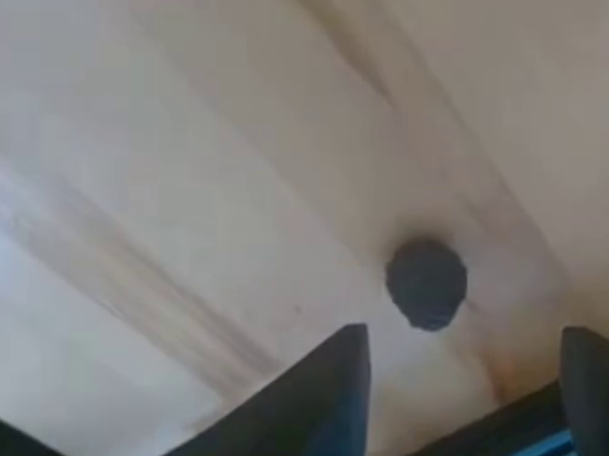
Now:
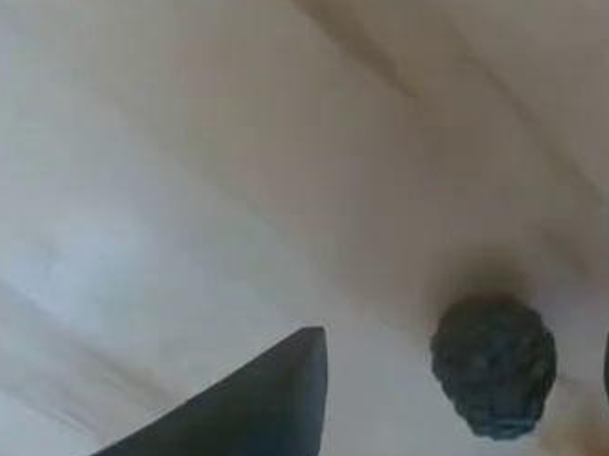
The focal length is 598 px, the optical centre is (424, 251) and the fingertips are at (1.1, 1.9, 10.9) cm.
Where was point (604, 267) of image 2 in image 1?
[504, 230]
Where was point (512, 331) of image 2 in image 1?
[440, 264]
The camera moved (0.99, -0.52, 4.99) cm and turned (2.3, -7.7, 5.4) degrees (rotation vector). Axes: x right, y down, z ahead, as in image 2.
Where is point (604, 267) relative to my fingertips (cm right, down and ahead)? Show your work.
In image 1: (504, 230)
Lens distortion: small
With the camera's turn undone = (504, 230) rotated by (-2.3, 7.7, -5.4) degrees = (586, 242)
Shift in y = 242 − 267 = -25 px
Pixels from centre = 242 − 251 = -9 px
Depth = (focal length × move down − pixels from centre × move ahead) ÷ shift = (598 × (-0.52) − (-9) × 4.99) ÷ (-25) = (-310.96 − (-44.91)) ÷ (-25) = -266.05 ÷ (-25) = 10.6 cm
Right of the camera = (x − centre x) × depth ÷ focal length = (604 − 424) × 10.6 ÷ 598 = 3.2 cm
Down from the camera = (y − centre y) × depth ÷ focal length = (267 − 251) × 10.6 ÷ 598 = 0.3 cm
Offset = (right, down, depth) − fingertips = (3.2, 0.3, 10.6) − (1.1, 1.9, 10.9) = (2.1, -1.6, -0.3) cm
Between the fingers? maybe
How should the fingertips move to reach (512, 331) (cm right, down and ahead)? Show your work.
In image 1: (440, 264)
Lens distortion: small
With the camera's turn undone = (440, 264) rotated by (-2.3, 7.7, -5.4) degrees = (524, 283)
Shift in y = 283 − 331 = -48 px
Pixels from centre = 283 − 251 = 32 px
Depth = (focal length × move down − pixels from centre × move ahead) ÷ shift = (598 × (-0.52) − 32 × 4.99) ÷ (-48) = (-310.96 − 159.68) ÷ (-48) = -470.64 ÷ (-48) = 9.8 cm
Right of the camera = (x − centre x) × depth ÷ focal length = (512 − 424) × 9.8 ÷ 598 = 1.4 cm
Down from the camera = (y − centre y) × depth ÷ focal length = (331 − 251) × 9.8 ÷ 598 = 1.3 cm
Offset = (right, down, depth) − fingertips = (1.4, 1.3, 9.8) − (1.1, 1.9, 10.9) = (0.3, -0.6, -1.1) cm
Between the fingers? yes
